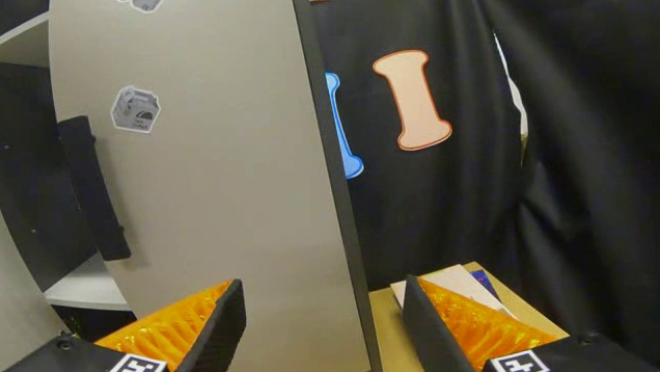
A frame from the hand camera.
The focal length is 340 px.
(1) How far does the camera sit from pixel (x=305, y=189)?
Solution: 31.6 cm.
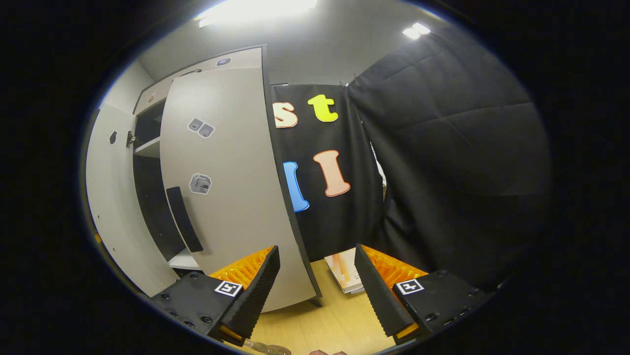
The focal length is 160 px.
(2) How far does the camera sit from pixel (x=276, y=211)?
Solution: 32.3 cm.
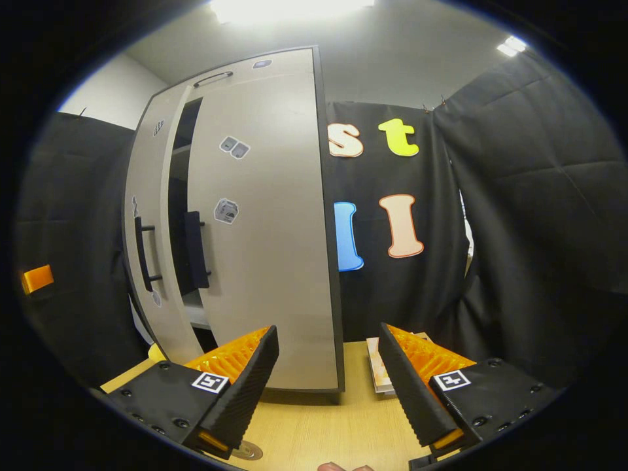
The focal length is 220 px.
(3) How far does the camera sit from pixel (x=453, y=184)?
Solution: 81.4 cm.
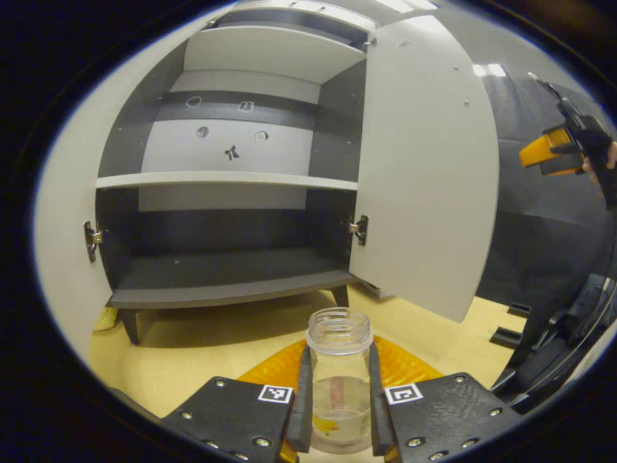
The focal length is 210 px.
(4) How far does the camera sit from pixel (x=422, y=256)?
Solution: 27.0 cm.
